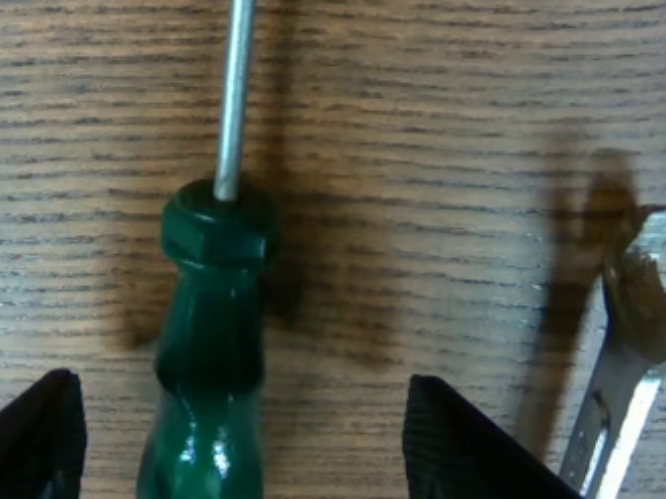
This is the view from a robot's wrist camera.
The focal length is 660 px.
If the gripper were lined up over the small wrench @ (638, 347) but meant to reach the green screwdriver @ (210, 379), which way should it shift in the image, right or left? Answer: Left
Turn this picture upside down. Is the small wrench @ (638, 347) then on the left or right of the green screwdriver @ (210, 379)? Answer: Left
